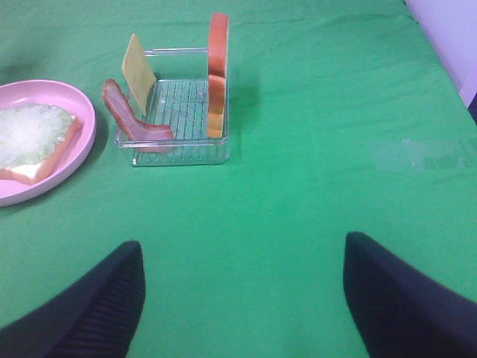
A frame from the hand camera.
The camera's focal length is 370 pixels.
Tool tip moves 89 cm along its heading. Still short of the bacon at 136,130 afterwards?
no
What's the sideways correction so the jaws line up with the bacon at 136,130? Give it in centimetres. Round it.
left 12
